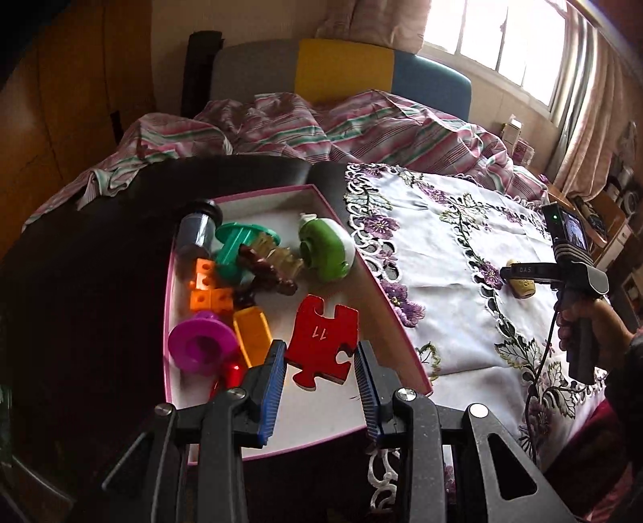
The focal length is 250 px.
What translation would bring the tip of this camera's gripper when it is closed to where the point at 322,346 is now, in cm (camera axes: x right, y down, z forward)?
(0.2, -0.4, -1.6)

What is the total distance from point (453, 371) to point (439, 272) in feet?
0.450

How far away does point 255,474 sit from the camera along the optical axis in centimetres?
13.8

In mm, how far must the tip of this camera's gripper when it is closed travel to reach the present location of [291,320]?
96

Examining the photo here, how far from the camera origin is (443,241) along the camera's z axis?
338 millimetres

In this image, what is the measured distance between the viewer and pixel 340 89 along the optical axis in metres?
0.743

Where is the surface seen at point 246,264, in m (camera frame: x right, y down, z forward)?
(-0.061, -0.014, 0.199)

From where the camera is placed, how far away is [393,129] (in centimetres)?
59.4

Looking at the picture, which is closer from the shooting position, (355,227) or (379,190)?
(355,227)

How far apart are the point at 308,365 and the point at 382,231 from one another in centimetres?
26.0

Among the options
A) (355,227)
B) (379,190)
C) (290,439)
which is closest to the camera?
(290,439)

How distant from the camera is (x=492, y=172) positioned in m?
0.506

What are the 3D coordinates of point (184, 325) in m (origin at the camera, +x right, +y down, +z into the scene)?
(-0.095, 0.031, 0.153)

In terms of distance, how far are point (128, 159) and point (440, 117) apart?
3.427 ft

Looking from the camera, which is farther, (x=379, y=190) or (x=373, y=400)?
(x=379, y=190)

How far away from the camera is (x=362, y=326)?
0.224 m

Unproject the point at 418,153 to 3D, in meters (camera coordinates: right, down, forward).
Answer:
(0.278, -0.358, 0.583)

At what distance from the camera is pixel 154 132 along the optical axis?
496mm

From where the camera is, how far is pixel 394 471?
14.4 cm

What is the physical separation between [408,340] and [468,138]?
0.699m

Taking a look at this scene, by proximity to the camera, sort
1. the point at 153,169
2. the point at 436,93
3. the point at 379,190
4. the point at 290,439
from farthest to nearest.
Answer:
the point at 436,93, the point at 153,169, the point at 379,190, the point at 290,439

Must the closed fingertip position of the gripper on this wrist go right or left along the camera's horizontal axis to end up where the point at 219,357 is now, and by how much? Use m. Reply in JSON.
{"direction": "left", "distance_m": 0.077}

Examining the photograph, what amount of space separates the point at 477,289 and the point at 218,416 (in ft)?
1.079

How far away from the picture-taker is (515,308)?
0.268 meters

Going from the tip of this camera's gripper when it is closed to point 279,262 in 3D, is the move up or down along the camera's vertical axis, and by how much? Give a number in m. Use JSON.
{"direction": "up", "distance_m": 0.050}

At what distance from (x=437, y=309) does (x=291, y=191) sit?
242 mm

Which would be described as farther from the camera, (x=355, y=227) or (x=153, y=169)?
(x=153, y=169)
